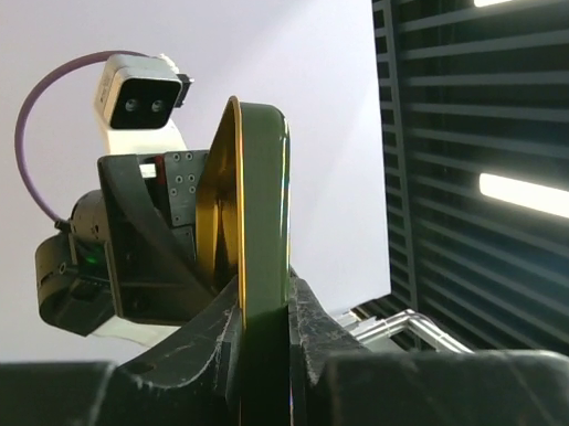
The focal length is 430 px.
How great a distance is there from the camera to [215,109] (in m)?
0.849

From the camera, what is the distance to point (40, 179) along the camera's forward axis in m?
0.752

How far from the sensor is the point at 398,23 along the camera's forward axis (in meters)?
2.990

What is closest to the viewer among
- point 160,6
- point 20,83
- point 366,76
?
point 20,83

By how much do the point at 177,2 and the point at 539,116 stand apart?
2124mm

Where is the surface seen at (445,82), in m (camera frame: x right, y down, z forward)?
(1.013, -0.819, 2.736)

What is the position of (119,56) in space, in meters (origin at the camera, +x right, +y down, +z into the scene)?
(-0.100, -0.095, 0.268)

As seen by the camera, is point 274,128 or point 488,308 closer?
point 274,128

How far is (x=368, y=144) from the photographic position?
3.344 ft

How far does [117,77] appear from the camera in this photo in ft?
0.849

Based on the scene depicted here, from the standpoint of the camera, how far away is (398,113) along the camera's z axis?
316.9cm

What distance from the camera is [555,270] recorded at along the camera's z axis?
93.63 inches

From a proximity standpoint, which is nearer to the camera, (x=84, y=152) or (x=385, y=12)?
(x=84, y=152)

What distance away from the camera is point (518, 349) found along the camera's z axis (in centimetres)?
270.0

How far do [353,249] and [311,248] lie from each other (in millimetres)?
118

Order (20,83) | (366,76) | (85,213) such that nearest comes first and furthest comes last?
(85,213), (20,83), (366,76)

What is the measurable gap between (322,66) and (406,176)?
2.449 metres

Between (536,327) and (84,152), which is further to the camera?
(536,327)

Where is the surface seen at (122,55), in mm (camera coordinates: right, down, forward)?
(-100, -96, 269)

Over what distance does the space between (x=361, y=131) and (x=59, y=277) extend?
2.579 ft

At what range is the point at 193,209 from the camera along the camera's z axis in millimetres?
302

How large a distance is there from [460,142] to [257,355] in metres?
2.977

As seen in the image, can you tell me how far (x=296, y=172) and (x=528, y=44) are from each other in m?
1.908
